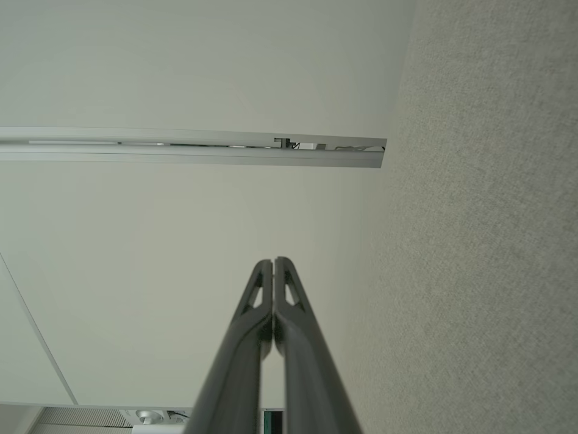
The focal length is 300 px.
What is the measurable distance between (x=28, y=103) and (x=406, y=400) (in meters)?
0.853

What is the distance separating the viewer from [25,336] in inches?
33.01

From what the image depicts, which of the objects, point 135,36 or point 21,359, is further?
point 21,359

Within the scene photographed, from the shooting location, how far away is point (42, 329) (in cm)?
84.3

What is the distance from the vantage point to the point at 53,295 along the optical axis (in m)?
0.797

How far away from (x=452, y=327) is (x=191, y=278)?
70.2 cm

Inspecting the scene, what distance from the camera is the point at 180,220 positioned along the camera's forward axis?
0.728 m

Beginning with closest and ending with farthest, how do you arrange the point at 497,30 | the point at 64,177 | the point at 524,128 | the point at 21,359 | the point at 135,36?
the point at 524,128, the point at 497,30, the point at 135,36, the point at 64,177, the point at 21,359

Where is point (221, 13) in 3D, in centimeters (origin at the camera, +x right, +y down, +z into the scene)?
(-12.6, -37.2, 56.8)

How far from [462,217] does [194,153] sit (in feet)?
1.913

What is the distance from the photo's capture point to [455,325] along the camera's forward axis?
209mm

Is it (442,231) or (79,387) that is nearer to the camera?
(442,231)

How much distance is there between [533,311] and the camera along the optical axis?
5.98 inches

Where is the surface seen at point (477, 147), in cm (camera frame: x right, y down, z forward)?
(12.2, -4.5, 20.5)

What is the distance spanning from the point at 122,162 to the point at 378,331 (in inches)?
24.94

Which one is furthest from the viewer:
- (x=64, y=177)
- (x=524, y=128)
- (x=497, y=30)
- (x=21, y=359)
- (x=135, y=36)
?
(x=21, y=359)

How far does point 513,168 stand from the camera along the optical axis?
0.174 m

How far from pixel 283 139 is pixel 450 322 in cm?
53.7

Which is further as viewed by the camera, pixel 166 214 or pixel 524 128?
pixel 166 214

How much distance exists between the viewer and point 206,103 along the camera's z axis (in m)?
0.632

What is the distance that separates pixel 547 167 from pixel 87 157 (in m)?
0.780

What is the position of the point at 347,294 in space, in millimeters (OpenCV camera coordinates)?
(160, 216, 830)

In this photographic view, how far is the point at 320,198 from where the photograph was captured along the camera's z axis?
0.722 m
